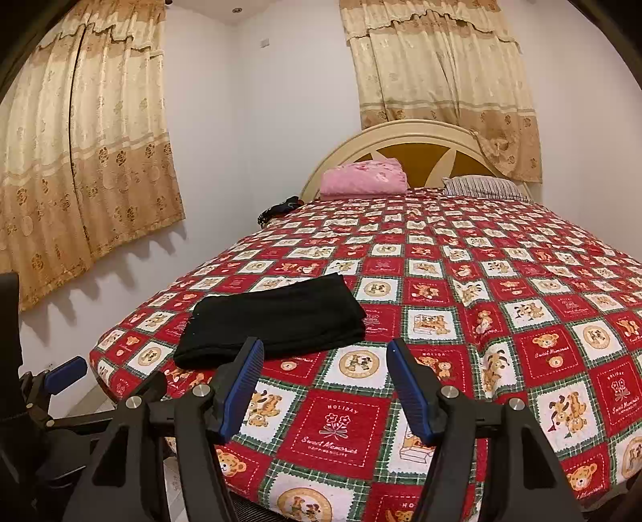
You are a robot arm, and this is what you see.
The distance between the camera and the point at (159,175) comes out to 113.4 cm.
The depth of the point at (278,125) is 179.6 cm.
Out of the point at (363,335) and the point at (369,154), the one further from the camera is the point at (369,154).
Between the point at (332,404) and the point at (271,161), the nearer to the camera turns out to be the point at (332,404).
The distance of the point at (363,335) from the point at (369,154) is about 169.6 cm.
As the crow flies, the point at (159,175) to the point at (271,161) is 104.0 cm.
